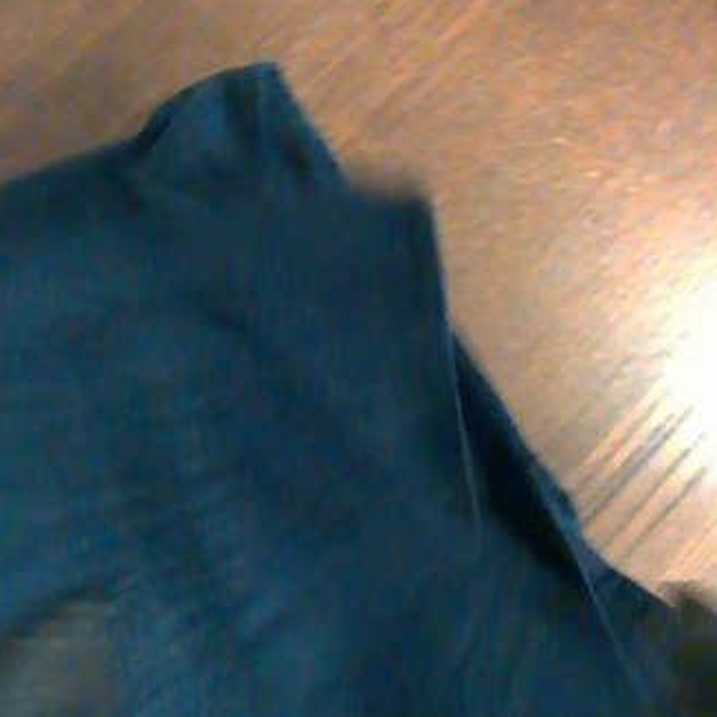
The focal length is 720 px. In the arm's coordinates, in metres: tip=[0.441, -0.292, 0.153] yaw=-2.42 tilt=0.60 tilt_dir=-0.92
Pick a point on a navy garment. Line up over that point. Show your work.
Navy garment: pixel (124, 392)
Going straight down, the gripper lands at: (360, 529)
Error right in the picture ≈ -0.083 m
Error up in the picture ≈ 0.046 m
Picture right, in the arm's axes = (cos(yaw), sin(yaw)) = (cos(-2.42), sin(-2.42)) = (-0.751, -0.661)
Picture up, in the arm's axes = (-sin(yaw), cos(yaw)) = (0.661, -0.751)
Move = error right × picture right + error up × picture up = -0.083 × (-0.751, -0.661) + 0.046 × (0.661, -0.751) = (0.093, 0.020) m
New position = tip + move = (0.441, -0.292) + (0.093, 0.020) = (0.534, -0.272) m
Distance to move = √(0.093² + 0.020²) = 0.095 m
Lined up already (within 0.02 m)? 0.095 ≥ 0.02, so no
